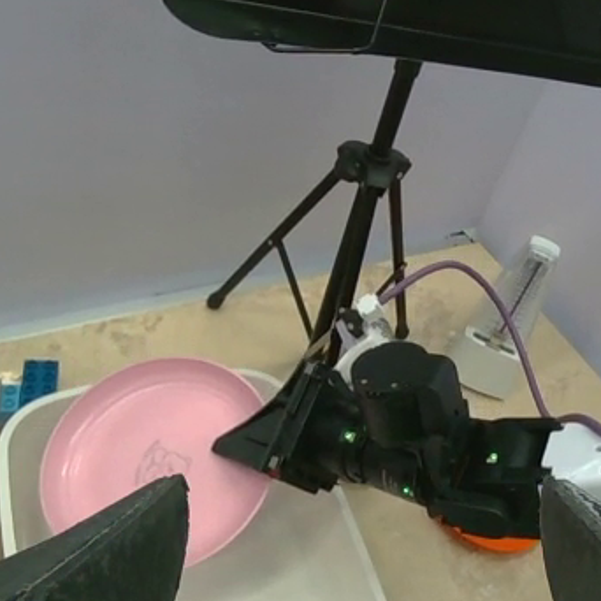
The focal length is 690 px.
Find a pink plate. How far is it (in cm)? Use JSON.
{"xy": [148, 422], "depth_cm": 61.2}
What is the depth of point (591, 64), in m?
0.55
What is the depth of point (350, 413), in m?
0.54
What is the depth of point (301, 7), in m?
0.44
